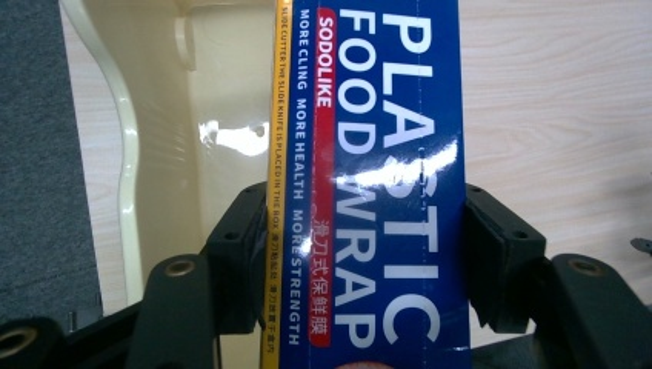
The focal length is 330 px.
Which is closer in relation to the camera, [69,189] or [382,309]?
[382,309]

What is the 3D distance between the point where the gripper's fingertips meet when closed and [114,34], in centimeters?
19.4

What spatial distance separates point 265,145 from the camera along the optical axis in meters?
0.360

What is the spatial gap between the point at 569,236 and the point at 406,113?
456 mm

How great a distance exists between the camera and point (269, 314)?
83 millimetres

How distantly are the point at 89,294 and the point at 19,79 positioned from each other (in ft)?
2.268

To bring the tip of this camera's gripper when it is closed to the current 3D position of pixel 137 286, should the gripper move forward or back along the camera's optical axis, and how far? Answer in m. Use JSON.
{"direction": "forward", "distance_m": 0.089}

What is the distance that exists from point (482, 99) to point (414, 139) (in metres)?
0.370

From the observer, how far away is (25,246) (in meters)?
1.005

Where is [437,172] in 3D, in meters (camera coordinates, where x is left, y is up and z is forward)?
(-0.031, 0.003, 0.092)

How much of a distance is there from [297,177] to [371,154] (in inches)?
0.83

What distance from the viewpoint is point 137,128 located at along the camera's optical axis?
0.702 feet

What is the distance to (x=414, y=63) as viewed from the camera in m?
0.098

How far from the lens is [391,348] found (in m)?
0.084

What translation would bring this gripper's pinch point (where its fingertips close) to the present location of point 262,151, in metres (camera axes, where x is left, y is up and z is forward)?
(0.078, 0.042, 0.247)

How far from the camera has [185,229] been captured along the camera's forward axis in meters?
0.296

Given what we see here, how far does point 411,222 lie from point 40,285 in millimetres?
1316

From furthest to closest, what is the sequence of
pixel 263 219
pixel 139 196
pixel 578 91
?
pixel 578 91, pixel 139 196, pixel 263 219

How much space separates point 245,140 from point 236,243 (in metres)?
0.300

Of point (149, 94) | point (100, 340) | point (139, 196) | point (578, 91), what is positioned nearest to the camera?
point (100, 340)

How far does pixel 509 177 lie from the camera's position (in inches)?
16.34

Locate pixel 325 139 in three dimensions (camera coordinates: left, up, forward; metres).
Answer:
(0.000, 0.012, 0.091)

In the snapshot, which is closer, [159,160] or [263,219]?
[263,219]

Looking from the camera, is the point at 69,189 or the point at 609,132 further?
the point at 69,189

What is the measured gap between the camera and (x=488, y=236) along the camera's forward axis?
78mm

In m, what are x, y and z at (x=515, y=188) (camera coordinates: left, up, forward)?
(-0.241, -0.006, 0.416)

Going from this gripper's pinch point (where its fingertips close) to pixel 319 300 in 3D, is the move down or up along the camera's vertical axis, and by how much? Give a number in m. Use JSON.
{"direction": "down", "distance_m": 0.023}
